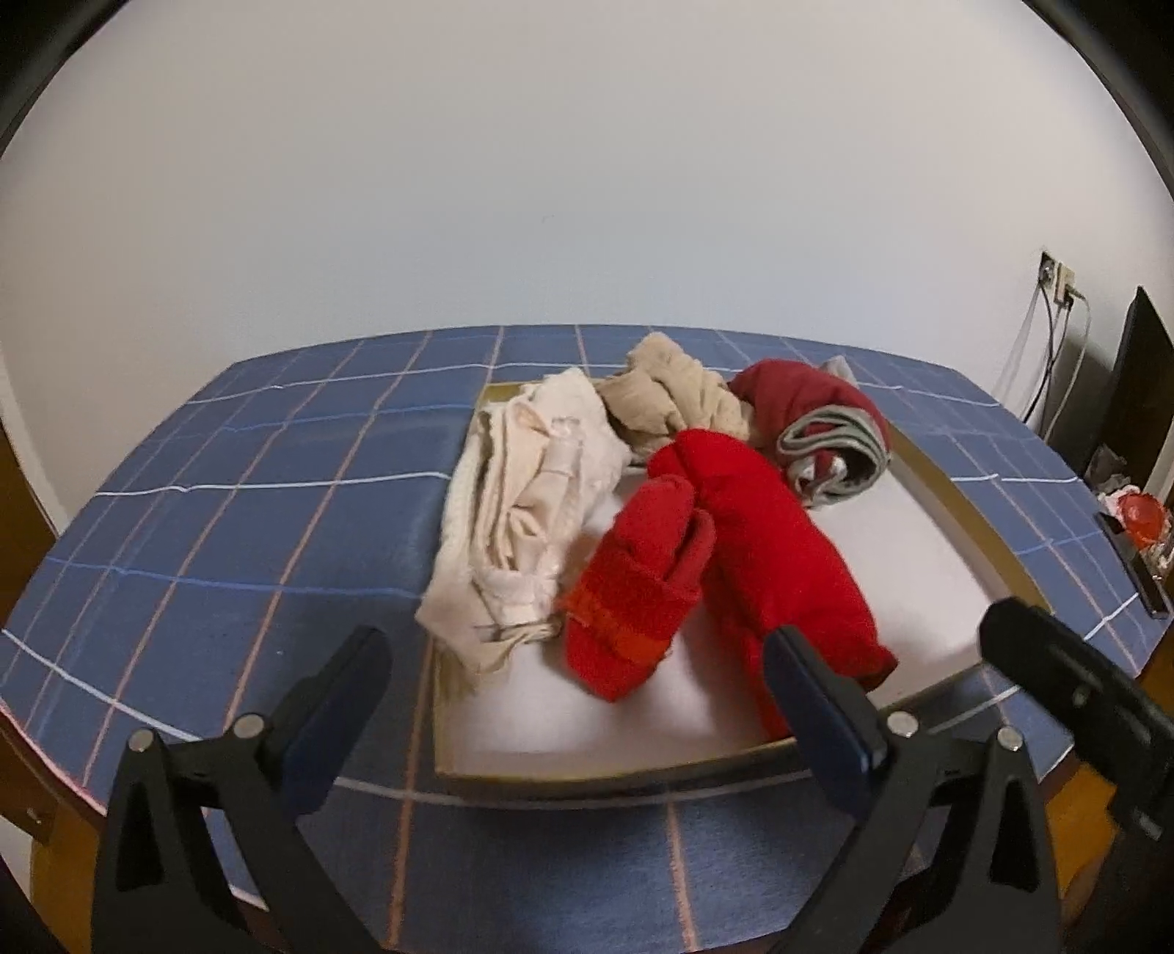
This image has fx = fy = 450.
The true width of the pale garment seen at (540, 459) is 5.4 centimetres.
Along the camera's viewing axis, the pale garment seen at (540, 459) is 17.8 centimetres out.
